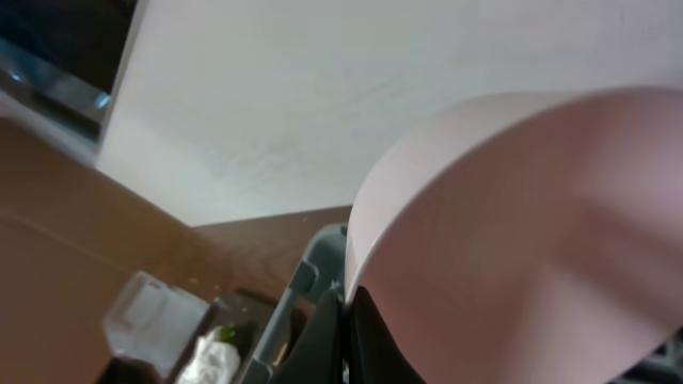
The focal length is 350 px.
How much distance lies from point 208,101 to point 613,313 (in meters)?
0.464

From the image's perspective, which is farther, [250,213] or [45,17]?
[45,17]

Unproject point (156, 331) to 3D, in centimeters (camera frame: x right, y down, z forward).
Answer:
(-42.9, 33.2, 81.0)

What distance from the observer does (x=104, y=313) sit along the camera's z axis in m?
1.062

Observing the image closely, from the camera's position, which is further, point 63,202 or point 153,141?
point 63,202

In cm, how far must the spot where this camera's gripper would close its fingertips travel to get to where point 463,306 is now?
7.6

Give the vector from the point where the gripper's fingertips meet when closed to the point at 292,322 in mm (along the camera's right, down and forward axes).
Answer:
(-41, 86, 221)

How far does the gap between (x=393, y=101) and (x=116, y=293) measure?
1149 mm

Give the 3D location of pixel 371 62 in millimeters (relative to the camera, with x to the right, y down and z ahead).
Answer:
(29, -110, 296)

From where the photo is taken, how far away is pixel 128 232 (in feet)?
3.721

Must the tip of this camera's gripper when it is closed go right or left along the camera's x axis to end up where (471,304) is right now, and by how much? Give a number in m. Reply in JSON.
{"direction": "right", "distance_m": 0.057}

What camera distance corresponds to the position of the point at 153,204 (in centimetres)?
119.3

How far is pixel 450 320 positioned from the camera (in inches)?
5.69

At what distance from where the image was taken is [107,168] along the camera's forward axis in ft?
3.383

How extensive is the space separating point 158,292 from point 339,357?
0.943m

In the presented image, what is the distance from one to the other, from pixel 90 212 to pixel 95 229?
5.6 cm

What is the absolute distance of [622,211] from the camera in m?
0.127

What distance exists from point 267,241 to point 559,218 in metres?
0.597

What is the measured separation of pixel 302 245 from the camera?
22.40 inches

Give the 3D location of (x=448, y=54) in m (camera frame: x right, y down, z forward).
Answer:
(0.084, -0.102, 0.261)

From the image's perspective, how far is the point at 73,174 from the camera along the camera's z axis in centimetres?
106.1

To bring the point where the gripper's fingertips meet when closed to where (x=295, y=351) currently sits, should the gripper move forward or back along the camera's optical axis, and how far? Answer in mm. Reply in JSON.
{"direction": "back", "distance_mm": 33}

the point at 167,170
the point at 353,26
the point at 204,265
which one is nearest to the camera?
the point at 353,26

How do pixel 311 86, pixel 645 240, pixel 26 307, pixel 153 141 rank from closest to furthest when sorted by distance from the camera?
pixel 645 240 → pixel 311 86 → pixel 153 141 → pixel 26 307

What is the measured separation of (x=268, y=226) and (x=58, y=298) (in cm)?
76.4

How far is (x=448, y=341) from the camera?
0.464 ft

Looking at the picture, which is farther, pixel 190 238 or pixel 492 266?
pixel 190 238
